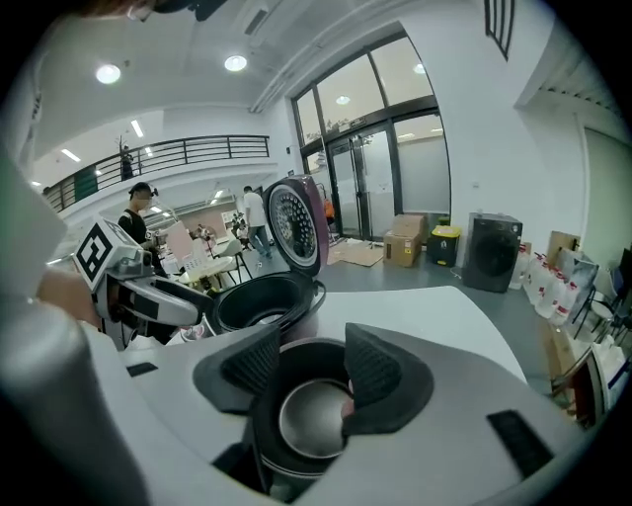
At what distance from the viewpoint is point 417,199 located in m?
2.328

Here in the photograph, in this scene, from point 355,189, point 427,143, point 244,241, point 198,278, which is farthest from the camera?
point 244,241

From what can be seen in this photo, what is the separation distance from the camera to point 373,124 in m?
2.259

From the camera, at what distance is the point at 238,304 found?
43.8 cm

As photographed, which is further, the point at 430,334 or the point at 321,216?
the point at 430,334

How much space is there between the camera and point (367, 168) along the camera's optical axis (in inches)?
108.31

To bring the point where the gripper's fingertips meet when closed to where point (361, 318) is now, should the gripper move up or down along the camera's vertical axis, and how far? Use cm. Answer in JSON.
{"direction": "down", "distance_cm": 18.6}

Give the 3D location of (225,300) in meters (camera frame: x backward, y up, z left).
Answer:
(-0.393, -0.151, 0.260)

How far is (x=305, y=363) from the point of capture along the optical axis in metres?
0.287

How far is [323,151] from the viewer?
3.328 meters

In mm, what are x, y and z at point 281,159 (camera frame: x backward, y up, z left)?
(-4060, 2729, 951)

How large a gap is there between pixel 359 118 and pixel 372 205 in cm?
183.2

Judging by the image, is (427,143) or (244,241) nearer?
(427,143)

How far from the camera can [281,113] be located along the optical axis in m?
3.341

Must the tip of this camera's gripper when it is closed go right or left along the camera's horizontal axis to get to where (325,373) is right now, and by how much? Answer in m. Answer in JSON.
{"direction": "right", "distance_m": 0.035}

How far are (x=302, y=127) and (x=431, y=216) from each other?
3.970 metres

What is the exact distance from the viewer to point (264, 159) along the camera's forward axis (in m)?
4.038

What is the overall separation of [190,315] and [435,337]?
56.9 cm

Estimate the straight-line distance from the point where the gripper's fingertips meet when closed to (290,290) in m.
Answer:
0.360

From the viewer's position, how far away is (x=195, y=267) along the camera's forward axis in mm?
1294

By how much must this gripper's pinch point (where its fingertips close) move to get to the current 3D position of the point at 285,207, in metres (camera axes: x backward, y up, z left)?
(-0.287, 0.170, 0.068)

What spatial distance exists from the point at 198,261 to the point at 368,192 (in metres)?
3.157

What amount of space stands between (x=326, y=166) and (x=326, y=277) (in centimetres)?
278.5

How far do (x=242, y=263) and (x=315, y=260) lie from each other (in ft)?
7.205

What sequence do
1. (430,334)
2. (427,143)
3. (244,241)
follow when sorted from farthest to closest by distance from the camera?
(244,241) → (427,143) → (430,334)

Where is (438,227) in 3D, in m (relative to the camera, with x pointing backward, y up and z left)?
(-1.886, 0.341, -1.926)
